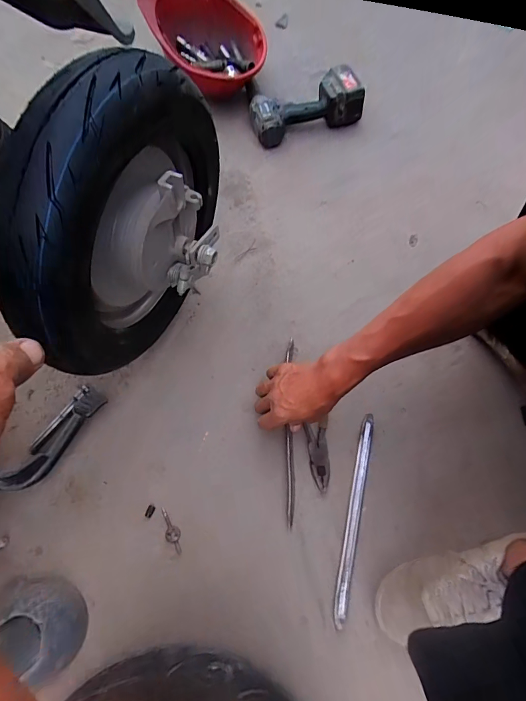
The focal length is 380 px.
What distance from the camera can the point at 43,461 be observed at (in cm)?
54.2

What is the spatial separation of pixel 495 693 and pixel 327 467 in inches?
13.26

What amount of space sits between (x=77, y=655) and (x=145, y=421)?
1.016ft

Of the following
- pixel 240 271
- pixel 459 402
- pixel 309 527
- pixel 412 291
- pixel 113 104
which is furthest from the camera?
pixel 240 271

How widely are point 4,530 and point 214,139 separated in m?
0.632

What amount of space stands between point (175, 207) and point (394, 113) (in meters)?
0.690

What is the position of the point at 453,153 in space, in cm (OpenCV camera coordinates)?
(38.2, -39.4, 76.3)

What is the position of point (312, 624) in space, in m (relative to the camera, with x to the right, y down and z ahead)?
(0.065, 0.362, 0.504)

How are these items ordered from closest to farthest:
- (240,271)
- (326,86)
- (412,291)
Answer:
1. (412,291)
2. (240,271)
3. (326,86)

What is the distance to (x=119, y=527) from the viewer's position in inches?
22.14

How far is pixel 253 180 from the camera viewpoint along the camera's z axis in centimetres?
82.7

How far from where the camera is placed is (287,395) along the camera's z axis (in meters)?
0.532

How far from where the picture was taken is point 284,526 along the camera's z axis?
552 millimetres

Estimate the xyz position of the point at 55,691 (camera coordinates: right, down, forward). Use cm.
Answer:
(-25.2, 41.3, 46.2)

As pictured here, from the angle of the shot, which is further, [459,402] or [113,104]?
[459,402]

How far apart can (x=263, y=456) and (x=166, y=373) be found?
0.212 m

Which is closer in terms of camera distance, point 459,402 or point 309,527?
point 309,527

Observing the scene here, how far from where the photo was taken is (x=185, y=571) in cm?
52.7

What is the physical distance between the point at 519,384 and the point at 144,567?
64.0cm

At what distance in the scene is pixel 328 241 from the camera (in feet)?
2.463

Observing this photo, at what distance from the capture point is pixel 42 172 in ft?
1.011

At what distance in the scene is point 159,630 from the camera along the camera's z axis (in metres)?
0.494

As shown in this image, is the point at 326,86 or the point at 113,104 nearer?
the point at 113,104
